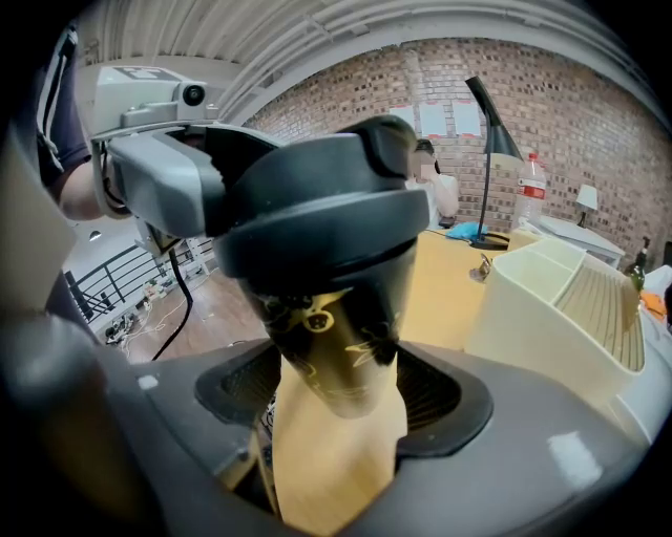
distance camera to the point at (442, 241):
46.3 cm
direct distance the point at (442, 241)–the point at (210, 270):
338.0 cm
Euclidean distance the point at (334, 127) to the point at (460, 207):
144.9 cm
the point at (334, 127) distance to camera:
134.5 cm
